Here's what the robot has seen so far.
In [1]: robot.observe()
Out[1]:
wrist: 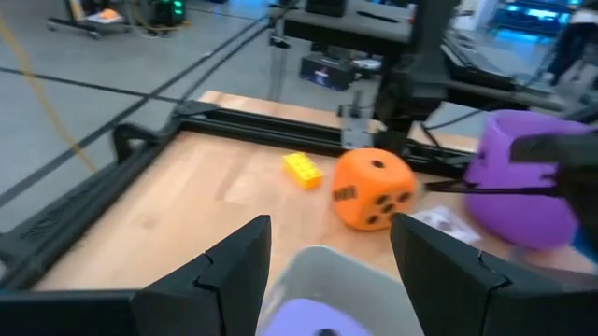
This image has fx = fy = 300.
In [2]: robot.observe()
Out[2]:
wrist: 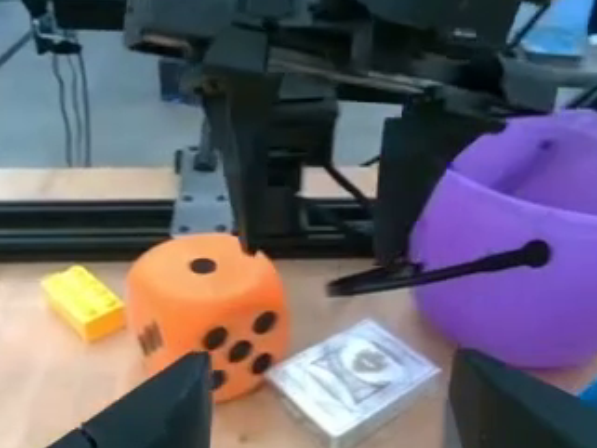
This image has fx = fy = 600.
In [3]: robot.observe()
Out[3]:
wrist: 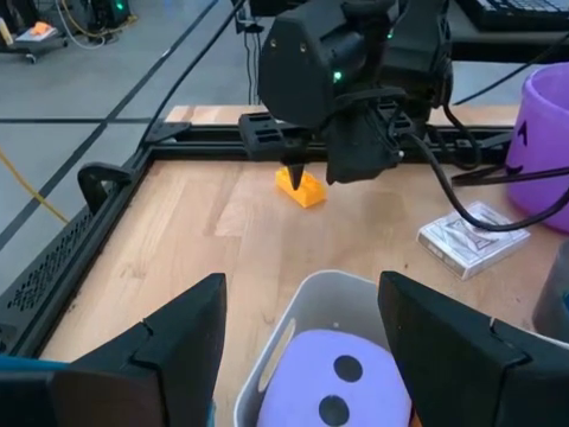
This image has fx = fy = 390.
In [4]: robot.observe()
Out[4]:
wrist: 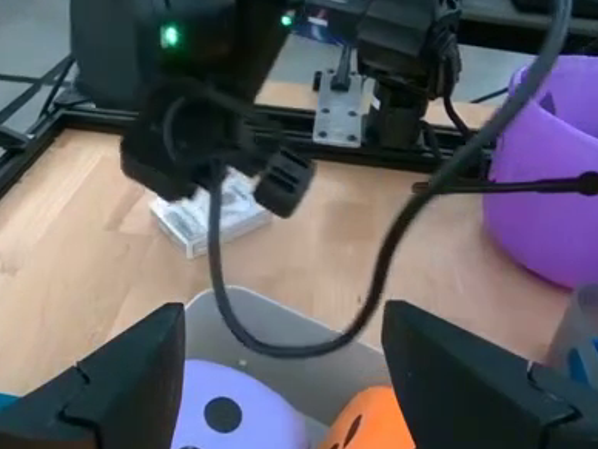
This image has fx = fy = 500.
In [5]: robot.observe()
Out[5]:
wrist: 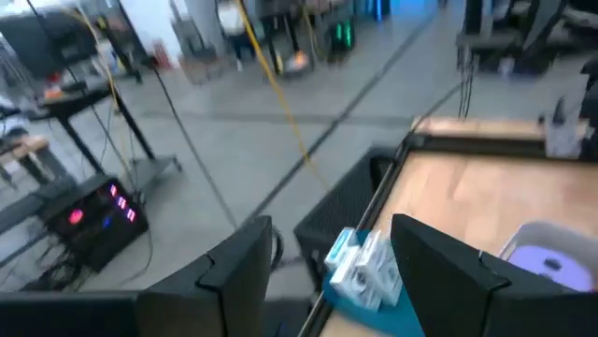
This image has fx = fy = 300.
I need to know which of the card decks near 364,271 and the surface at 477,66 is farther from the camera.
surface at 477,66
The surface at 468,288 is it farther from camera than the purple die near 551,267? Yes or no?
No
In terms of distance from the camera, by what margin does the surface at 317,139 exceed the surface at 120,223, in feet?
2.2
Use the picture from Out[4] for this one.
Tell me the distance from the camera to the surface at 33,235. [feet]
1.3
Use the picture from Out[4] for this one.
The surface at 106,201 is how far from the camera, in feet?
1.5
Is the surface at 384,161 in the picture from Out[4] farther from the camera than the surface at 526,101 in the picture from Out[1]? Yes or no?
No
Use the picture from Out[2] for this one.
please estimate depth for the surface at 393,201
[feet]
0.9
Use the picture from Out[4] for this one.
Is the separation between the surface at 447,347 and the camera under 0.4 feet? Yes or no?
Yes
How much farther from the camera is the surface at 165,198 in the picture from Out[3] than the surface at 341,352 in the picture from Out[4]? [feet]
0.7
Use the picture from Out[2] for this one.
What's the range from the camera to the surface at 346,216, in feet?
1.8
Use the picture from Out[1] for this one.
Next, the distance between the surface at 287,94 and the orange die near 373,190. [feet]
8.9
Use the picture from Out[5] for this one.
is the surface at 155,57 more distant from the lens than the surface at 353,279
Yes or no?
Yes
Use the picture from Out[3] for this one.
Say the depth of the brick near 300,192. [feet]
1.5
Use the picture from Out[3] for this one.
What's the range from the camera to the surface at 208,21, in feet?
13.6
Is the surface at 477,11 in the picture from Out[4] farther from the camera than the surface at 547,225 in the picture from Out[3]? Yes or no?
Yes
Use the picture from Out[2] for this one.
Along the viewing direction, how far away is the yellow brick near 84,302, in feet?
1.4
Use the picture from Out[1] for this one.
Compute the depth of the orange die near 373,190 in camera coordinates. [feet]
1.1
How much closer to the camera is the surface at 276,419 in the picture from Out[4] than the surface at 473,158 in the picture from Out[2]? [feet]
0.8
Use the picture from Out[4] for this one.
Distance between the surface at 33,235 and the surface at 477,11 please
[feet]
2.2
